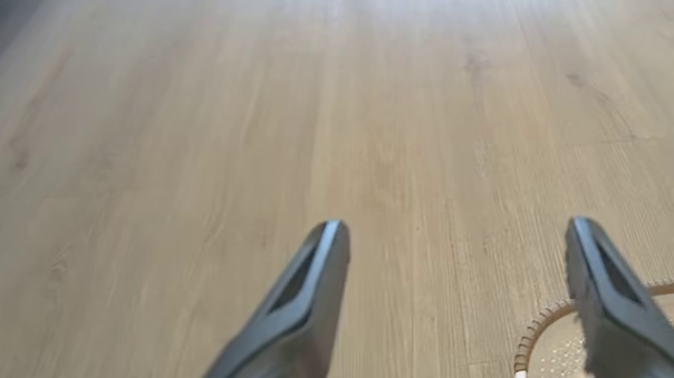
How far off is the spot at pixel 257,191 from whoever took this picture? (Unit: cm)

80.9 centimetres.

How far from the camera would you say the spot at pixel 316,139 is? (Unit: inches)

33.7 inches.

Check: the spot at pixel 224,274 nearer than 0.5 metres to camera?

No.

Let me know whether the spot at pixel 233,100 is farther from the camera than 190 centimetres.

No.

